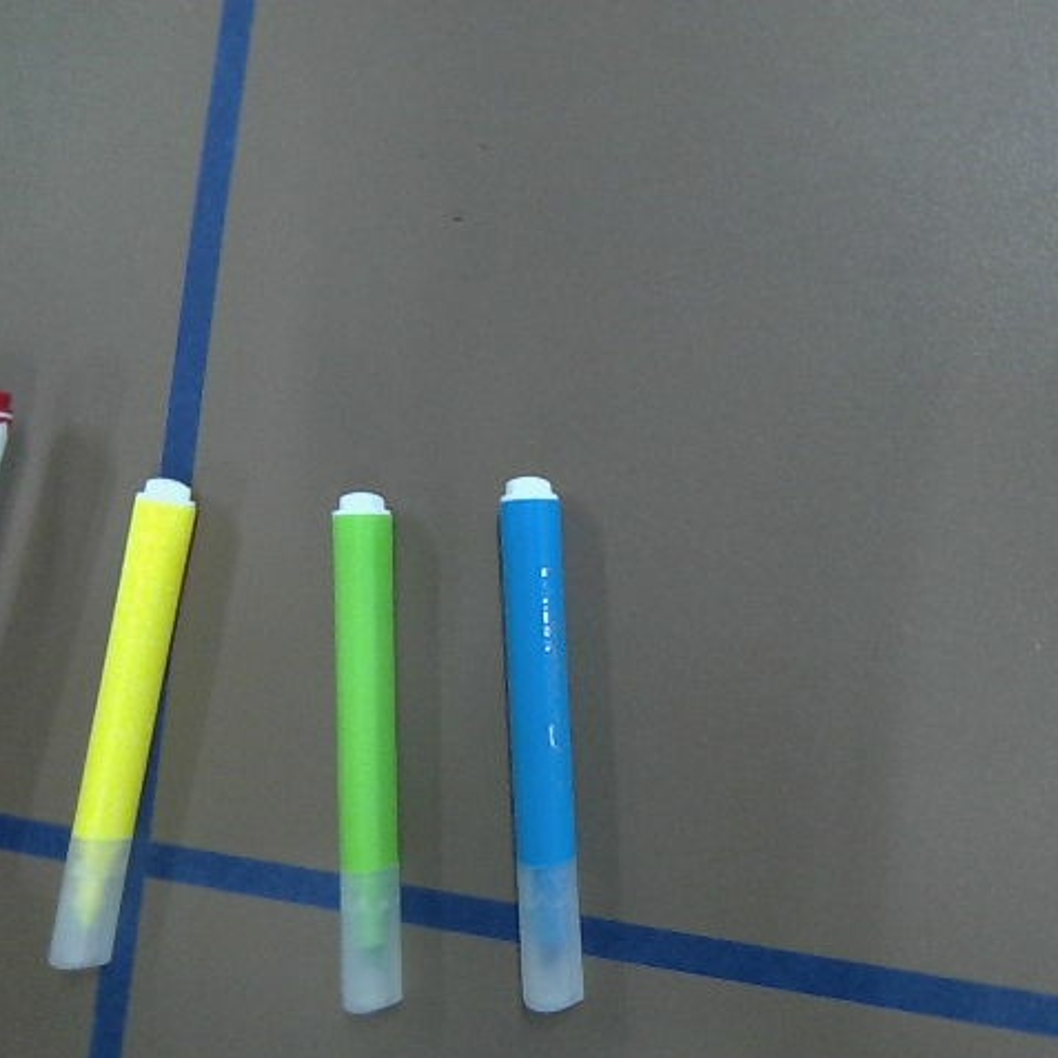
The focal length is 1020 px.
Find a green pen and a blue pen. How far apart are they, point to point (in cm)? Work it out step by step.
Green pen: pixel (362, 526), depth ≈ 26.7 cm
Blue pen: pixel (531, 511), depth ≈ 26.1 cm
Offset across the image ≈ 4.5 cm
Depth offset = 26.7 − 26.1 = 0.6 cm
Total distance = √(offset across the image² + depth offset²) = √(4.5² + 0.6²) = 4.5 cm
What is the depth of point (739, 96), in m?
0.272
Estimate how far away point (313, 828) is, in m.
0.277
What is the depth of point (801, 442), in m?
0.264
